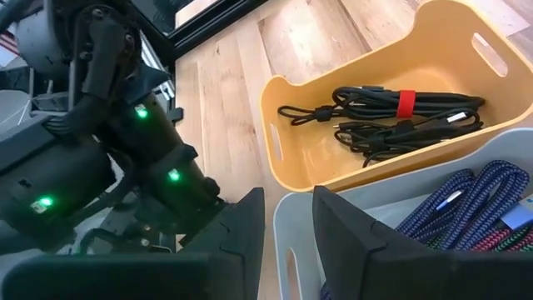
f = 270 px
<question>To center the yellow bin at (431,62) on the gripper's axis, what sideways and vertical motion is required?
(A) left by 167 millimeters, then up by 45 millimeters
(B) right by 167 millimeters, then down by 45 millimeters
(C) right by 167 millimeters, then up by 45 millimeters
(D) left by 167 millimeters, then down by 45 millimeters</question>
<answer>(C) right by 167 millimeters, then up by 45 millimeters</answer>
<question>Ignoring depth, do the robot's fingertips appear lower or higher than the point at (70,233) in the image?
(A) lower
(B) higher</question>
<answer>(B) higher</answer>
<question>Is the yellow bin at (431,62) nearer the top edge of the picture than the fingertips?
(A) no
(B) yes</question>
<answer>(B) yes</answer>
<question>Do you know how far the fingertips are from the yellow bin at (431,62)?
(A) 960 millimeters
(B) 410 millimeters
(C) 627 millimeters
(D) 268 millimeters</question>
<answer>(D) 268 millimeters</answer>
